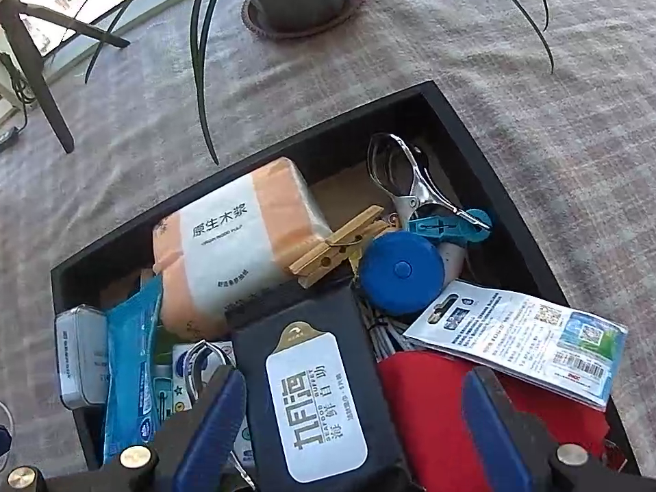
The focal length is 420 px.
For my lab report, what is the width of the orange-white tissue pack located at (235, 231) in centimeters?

10.1 cm.

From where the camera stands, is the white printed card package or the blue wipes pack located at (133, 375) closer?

The white printed card package.

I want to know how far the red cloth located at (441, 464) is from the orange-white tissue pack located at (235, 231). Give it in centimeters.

16.0 cm.

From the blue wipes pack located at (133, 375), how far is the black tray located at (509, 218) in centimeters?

23.0 cm.

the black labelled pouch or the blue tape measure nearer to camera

The black labelled pouch.

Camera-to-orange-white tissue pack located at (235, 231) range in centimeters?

22.8 cm.

